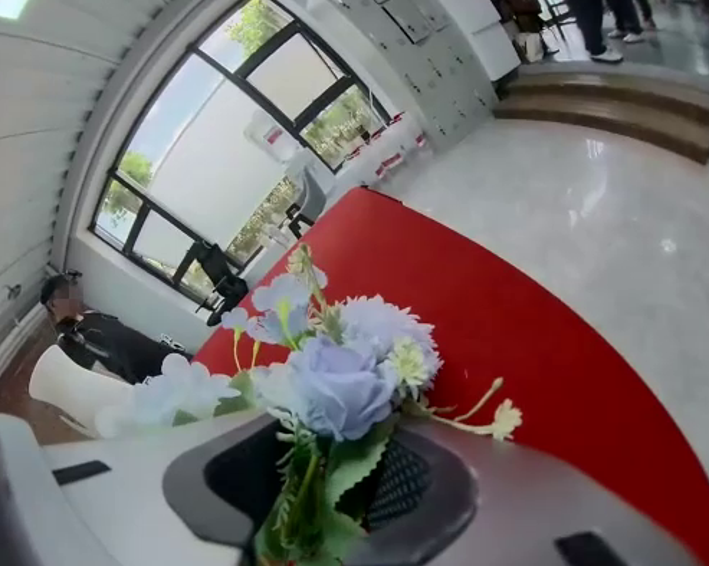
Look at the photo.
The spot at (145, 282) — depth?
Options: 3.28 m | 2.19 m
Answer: 2.19 m
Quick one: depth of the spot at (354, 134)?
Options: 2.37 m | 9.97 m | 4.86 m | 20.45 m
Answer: 2.37 m
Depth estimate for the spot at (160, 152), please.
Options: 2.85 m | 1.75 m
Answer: 1.75 m
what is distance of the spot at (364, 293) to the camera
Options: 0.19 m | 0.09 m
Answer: 0.19 m
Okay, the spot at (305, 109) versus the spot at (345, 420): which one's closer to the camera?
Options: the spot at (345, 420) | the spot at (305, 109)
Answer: the spot at (345, 420)
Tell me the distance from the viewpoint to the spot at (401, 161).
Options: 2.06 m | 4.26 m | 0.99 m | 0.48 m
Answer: 2.06 m
